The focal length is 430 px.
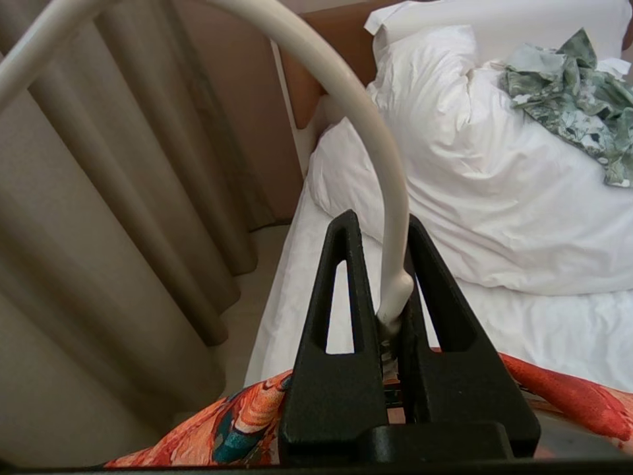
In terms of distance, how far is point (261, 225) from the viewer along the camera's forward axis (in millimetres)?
2351

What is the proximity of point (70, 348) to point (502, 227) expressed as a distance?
1.301 m

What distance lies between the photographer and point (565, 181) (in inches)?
33.39

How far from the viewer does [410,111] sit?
969mm

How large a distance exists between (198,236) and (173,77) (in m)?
0.641

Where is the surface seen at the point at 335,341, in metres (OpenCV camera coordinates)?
(0.041, 0.219, 0.901)

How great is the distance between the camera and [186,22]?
5.653 feet

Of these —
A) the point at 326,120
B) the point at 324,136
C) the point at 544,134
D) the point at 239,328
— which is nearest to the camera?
the point at 544,134

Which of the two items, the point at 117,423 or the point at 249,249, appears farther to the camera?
the point at 249,249

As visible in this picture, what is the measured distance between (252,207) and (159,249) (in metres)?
0.717

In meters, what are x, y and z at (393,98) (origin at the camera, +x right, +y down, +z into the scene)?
(0.188, -0.334, 1.034)

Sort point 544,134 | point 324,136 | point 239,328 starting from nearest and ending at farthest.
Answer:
point 544,134, point 324,136, point 239,328

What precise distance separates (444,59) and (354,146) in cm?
31.3

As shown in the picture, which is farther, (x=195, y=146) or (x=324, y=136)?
(x=195, y=146)

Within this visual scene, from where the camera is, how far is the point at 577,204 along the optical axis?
852 millimetres

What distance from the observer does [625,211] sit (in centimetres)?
83.9

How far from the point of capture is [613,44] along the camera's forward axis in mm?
1352

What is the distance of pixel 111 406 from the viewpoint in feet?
4.502

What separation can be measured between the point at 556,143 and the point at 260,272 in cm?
160.2

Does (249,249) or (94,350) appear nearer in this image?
(94,350)

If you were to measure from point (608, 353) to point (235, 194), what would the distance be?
5.813 ft

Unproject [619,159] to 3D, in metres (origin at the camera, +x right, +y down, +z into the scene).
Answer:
(0.597, -0.153, 0.818)

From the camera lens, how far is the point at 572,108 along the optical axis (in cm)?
85.3
